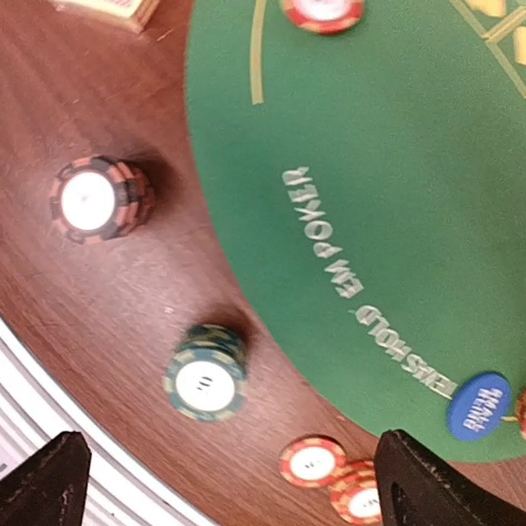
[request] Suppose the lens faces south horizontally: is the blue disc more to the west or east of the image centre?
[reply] west
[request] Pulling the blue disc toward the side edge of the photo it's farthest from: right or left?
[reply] left
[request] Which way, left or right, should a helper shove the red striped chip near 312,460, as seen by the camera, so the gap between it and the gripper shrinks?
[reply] left
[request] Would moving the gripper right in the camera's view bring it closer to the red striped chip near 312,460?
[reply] yes
